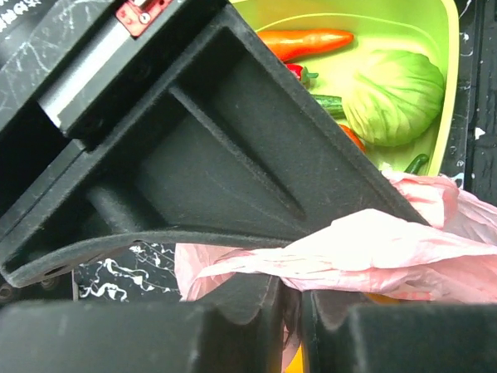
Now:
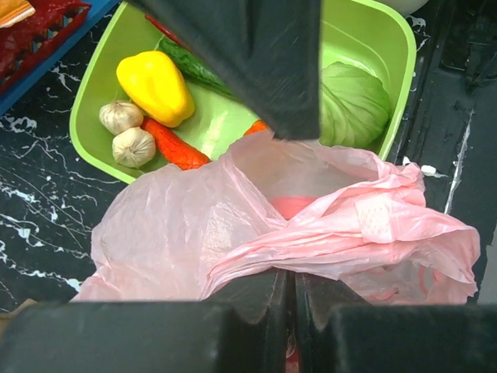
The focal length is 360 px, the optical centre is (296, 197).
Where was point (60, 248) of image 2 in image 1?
[167, 289]
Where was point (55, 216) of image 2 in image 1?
[158, 261]
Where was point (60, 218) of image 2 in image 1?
[162, 262]
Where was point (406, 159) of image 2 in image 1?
[479, 131]
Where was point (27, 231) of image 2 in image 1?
[140, 278]
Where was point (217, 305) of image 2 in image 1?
on the gripper
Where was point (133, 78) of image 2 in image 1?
hidden
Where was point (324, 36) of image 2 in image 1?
[360, 29]
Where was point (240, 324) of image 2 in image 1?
on the gripper
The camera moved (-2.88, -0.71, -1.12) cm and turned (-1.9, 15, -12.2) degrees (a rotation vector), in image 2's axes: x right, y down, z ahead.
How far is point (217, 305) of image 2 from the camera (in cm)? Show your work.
Same point in image 1: it moves with the camera, so can't triangulate
Depth: about 3.4 cm
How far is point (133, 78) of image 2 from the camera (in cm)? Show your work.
Same point in image 1: hidden, so can't triangulate
Depth: about 41.7 cm
